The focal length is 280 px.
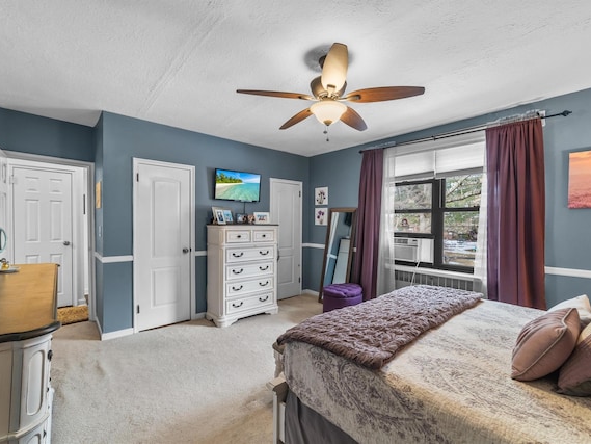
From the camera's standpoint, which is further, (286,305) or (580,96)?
(286,305)

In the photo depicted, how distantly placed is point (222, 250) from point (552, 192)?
11.4 ft

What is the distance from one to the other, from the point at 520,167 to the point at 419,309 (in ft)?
6.12

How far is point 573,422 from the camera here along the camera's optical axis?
2.71 ft

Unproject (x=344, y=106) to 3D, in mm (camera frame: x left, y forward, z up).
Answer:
(-332, 1867, 774)

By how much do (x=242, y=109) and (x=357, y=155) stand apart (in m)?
1.97

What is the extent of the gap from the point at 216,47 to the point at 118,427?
2.55m

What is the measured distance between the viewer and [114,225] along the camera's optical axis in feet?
10.5

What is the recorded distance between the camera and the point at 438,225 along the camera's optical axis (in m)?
3.39

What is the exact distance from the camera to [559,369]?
40.9 inches

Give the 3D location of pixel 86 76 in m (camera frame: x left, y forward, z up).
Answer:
(1.69, 2.35, 1.18)

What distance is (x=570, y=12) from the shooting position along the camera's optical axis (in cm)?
148

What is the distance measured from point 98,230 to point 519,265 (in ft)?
14.9

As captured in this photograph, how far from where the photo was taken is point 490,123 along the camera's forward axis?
2.78 metres

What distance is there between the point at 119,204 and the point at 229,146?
1.59 metres

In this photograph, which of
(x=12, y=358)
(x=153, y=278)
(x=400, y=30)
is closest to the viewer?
(x=12, y=358)

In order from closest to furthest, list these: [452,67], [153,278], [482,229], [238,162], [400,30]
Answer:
[400,30] < [452,67] < [482,229] < [153,278] < [238,162]

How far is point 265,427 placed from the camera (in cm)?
180

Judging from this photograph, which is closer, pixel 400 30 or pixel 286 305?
pixel 400 30

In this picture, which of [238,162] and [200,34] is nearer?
[200,34]

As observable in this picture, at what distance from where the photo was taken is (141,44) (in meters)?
1.91

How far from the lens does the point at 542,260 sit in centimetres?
247

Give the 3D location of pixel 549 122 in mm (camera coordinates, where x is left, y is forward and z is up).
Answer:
(-2351, 2487, 920)
